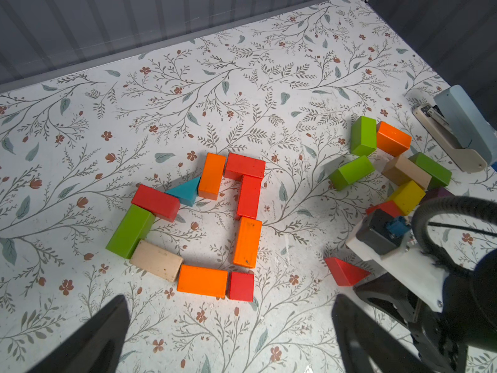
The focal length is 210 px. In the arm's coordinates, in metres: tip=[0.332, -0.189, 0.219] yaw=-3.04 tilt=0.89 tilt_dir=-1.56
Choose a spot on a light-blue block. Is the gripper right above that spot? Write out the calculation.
Light-blue block: at (184, 192)
Spot straight below the gripper: (214, 292)
Gap right in the picture ≈ -0.045 m
Gap up in the picture ≈ 0.119 m
Picture right, in the arm's axes = (cos(yaw), sin(yaw)) = (cos(-3.04), sin(-3.04)) = (-0.995, -0.101)
Picture up, in the arm's axes = (-sin(yaw), cos(yaw)) = (0.101, -0.995)
Move = gap right × picture right + gap up × picture up = -0.045 × (-0.995, -0.101) + 0.119 × (0.101, -0.995) = (0.057, -0.114) m
Target = tip + move = (0.332, -0.189) + (0.057, -0.114) = (0.389, -0.303) m
Length of the move = √(0.057² + (-0.114)²) = 0.127 m
Lined up (within 0.02 m)? 0.127 ≥ 0.02, so no
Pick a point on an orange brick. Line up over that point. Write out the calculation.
Orange brick: at (249, 233)
Spot straight below the gripper: (214, 292)
Gap right in the picture ≈ 0.045 m
Gap up in the picture ≈ 0.067 m
Picture right, in the arm's axes = (cos(yaw), sin(yaw)) = (cos(-3.04), sin(-3.04)) = (-0.995, -0.101)
Picture up, in the arm's axes = (-sin(yaw), cos(yaw)) = (0.101, -0.995)
Move = gap right × picture right + gap up × picture up = 0.045 × (-0.995, -0.101) + 0.067 × (0.101, -0.995) = (-0.038, -0.071) m
Target = tip + move = (0.332, -0.189) + (-0.038, -0.071) = (0.294, -0.260) m
Length of the move = √((-0.038)² + (-0.071)²) = 0.081 m
Lined up before the move (within 0.02 m)? 0.081 ≥ 0.02, so no
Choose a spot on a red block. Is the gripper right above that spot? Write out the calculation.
Red block: at (158, 202)
Spot straight below the gripper: (214, 292)
Gap right in the picture ≈ -0.080 m
Gap up in the picture ≈ 0.104 m
Picture right, in the arm's axes = (cos(yaw), sin(yaw)) = (cos(-3.04), sin(-3.04)) = (-0.995, -0.101)
Picture up, in the arm's axes = (-sin(yaw), cos(yaw)) = (0.101, -0.995)
Move = gap right × picture right + gap up × picture up = -0.080 × (-0.995, -0.101) + 0.104 × (0.101, -0.995) = (0.090, -0.095) m
Target = tip + move = (0.332, -0.189) + (0.090, -0.095) = (0.422, -0.284) m
Length of the move = √(0.090² + (-0.095)²) = 0.131 m
Lined up (within 0.02 m)? 0.131 ≥ 0.02, so no
